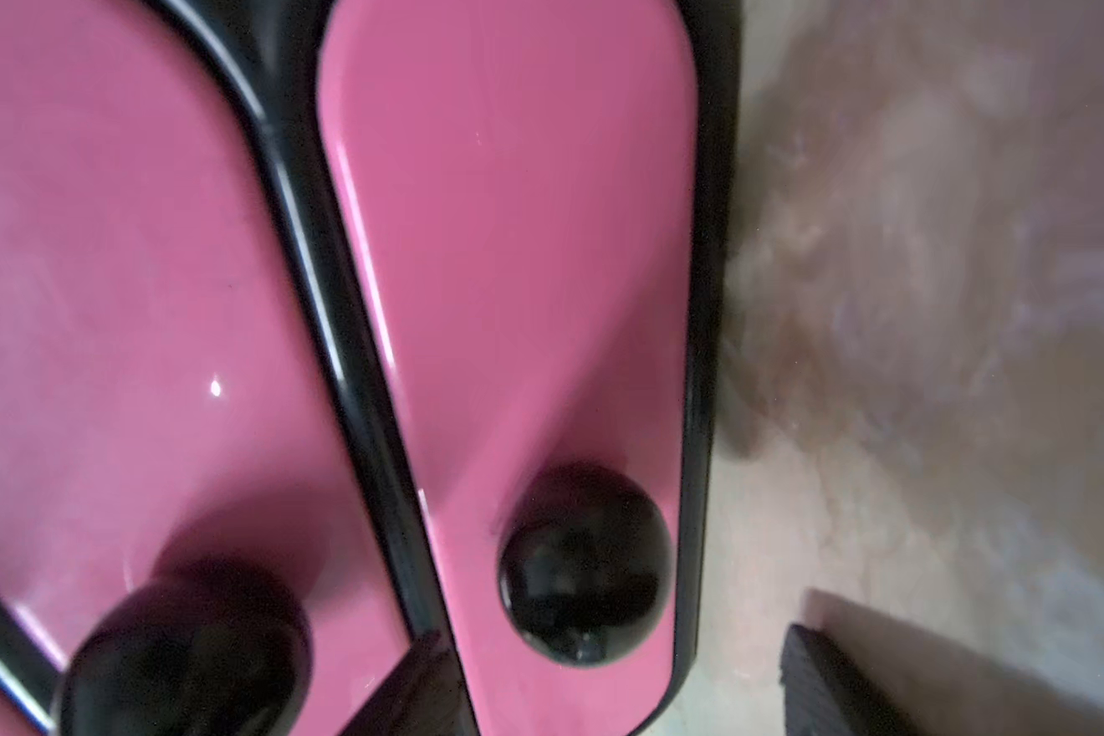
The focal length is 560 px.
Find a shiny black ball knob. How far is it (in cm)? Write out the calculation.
Position in the image: (587, 554)
Edges: (510, 536), (666, 598)
Size in pixels = √((666 − 510)² + (598 − 536)²) = 168 px
Physical size ≈ 2.6 cm
Depth = focal length × physical size / size in pixels = 560 × 2.6 / 168 = 8.7 cm
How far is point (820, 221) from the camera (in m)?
0.070
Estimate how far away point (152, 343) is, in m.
0.071
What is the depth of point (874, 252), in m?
0.063
